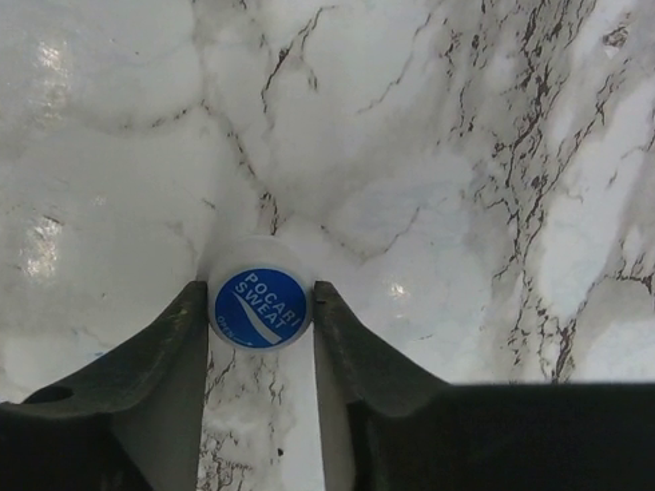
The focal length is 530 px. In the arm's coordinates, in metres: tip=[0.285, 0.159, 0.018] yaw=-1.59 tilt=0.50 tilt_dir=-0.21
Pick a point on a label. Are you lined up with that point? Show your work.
Label: at (259, 305)
Where the gripper would land: (261, 294)
Error right in the image ≈ -0.001 m
Error up in the image ≈ 0.002 m
Image right, in the arm's axes = (cos(yaw), sin(yaw)) = (cos(-1.59), sin(-1.59)) = (-0.019, -1.000)
Image up, in the arm's axes = (-sin(yaw), cos(yaw)) = (1.000, -0.019)
Move = error right · image right + error up · image up = -0.001 · (-0.019, -1.000) + 0.002 · (1.000, -0.019) = (0.002, 0.001) m
New position = tip + move = (0.285, 0.159) + (0.002, 0.001) = (0.287, 0.160) m
Distance to move = √(0.002² + 0.001²) = 0.002 m
Lined up (within 0.02 m)? 0.002 < 0.02, so yes
